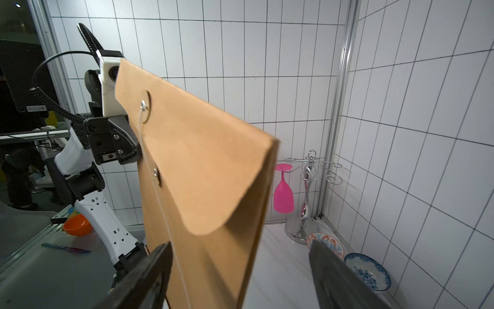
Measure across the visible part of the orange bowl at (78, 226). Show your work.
Actual size: about 9.4 cm
Edge pixels: (71, 217), (82, 235)
Apparent size = sqrt((82 - 71)^2 + (235 - 217)^2) = 21 px
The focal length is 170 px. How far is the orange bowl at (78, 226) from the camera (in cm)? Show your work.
Depth = focal length * actual size / apparent size = 170 * 9.4 / 21 = 76.1 cm
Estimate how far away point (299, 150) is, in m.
0.792
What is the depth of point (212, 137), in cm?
6.8
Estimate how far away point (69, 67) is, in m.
0.586
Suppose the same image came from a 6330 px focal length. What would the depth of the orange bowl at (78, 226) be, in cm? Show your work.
Depth = focal length * actual size / apparent size = 6330 * 9.4 / 21 = 2833.4 cm
